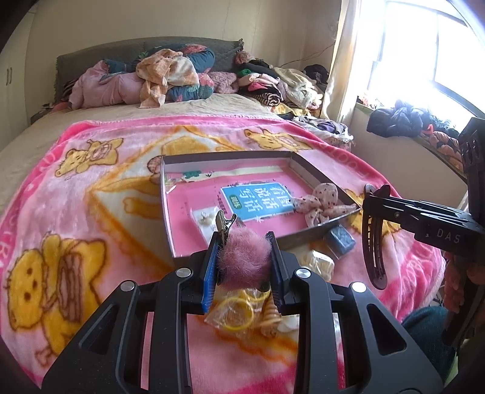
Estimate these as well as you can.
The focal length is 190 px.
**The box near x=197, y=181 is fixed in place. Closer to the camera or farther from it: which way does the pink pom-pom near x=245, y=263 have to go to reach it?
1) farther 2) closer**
1)

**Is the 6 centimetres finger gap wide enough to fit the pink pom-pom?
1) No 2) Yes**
2)

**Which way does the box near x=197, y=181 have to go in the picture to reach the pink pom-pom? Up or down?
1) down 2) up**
1)

